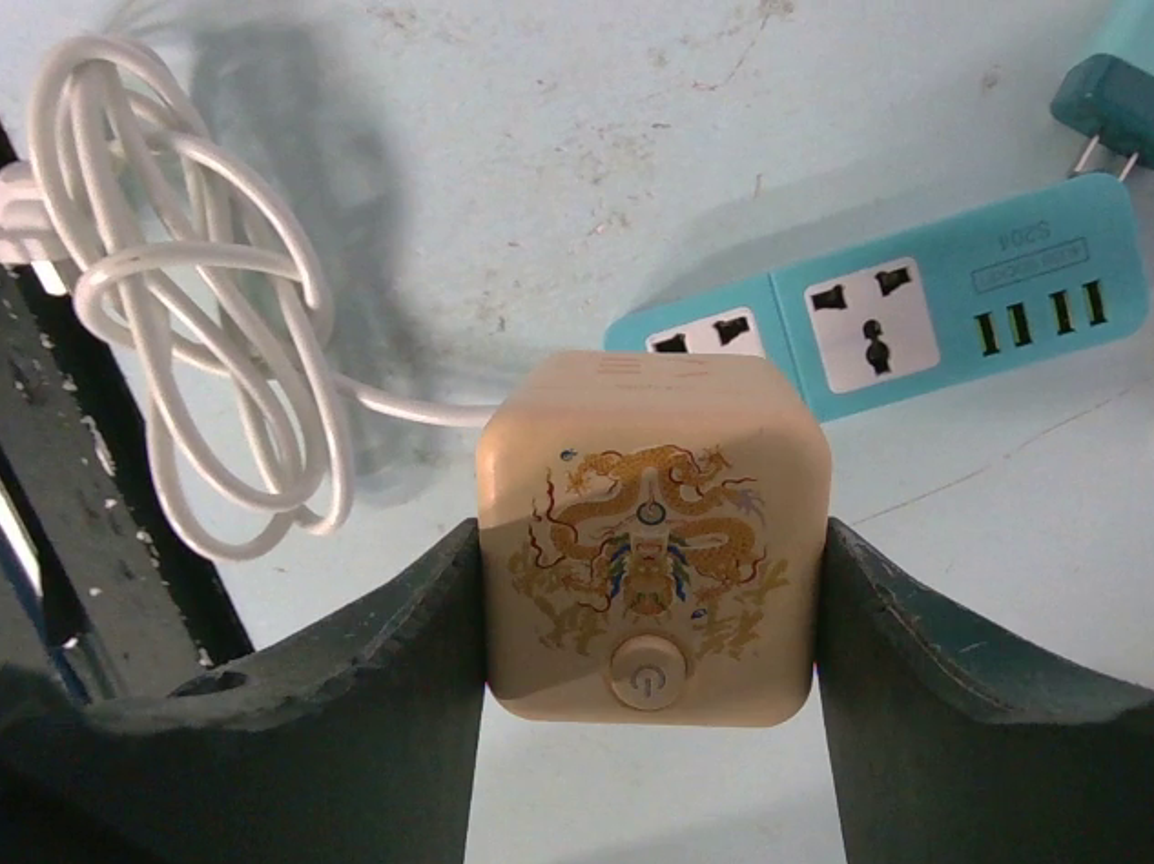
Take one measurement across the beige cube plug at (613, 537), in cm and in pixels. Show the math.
Actual size ≈ 5.4 cm
Opposite edges: (480, 534), (822, 542)
Apparent size = √((822 − 480)² + (542 − 534)²) = 342 px
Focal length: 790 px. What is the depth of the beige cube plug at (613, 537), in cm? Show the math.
Distance = focal length × actual size / apparent size = 790 × 5.4 / 342 = 12.5 cm
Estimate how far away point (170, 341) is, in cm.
24.6
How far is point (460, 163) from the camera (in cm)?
26.5
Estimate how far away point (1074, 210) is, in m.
0.222
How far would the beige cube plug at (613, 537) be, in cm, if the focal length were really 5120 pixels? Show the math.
Distance = focal length × actual size / apparent size = 5120 × 5.4 / 342 = 80.8 cm
